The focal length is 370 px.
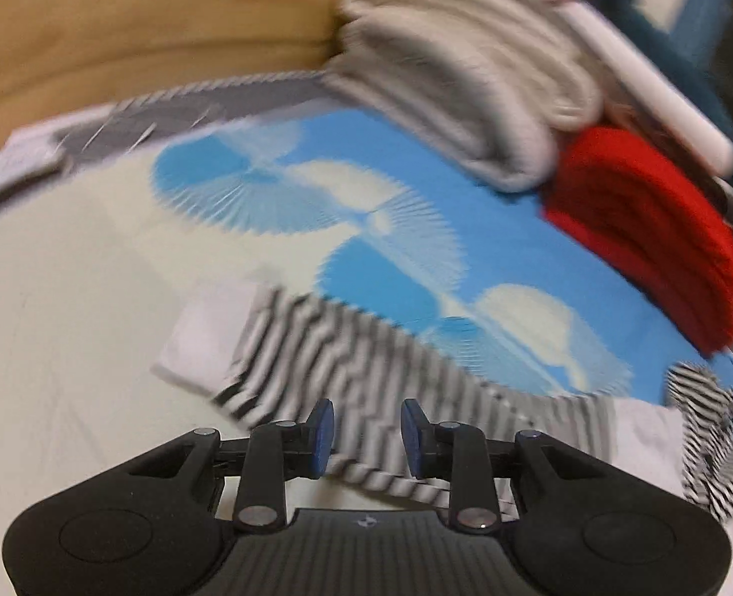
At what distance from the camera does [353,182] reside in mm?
509

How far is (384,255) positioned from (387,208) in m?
0.10

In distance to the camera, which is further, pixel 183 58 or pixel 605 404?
pixel 183 58

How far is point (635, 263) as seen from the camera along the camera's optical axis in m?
0.61

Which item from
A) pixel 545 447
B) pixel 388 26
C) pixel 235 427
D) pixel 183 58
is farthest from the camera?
pixel 388 26

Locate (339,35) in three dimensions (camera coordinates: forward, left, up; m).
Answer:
(0.747, 0.066, 0.640)

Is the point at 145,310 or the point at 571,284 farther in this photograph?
the point at 571,284

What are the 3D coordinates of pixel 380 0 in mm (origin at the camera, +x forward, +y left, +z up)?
(643, -29, 672)

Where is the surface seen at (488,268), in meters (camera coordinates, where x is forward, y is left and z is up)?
(0.473, -0.159, 0.039)

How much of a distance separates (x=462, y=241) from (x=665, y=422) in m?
0.38

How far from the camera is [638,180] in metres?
0.51

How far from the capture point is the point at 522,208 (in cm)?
66.1

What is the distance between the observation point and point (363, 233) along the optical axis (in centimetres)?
43.3

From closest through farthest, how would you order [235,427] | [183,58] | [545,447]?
1. [545,447]
2. [235,427]
3. [183,58]

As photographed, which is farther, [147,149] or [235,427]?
[147,149]

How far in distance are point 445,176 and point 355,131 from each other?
0.605 feet

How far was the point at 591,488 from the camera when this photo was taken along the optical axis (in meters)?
0.06

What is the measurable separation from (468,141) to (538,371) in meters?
0.47

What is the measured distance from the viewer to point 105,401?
21.2 centimetres

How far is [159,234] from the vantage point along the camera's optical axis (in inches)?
13.16

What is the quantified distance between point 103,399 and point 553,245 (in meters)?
0.67

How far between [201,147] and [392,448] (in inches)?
18.09

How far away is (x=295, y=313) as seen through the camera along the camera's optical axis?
11.87 inches
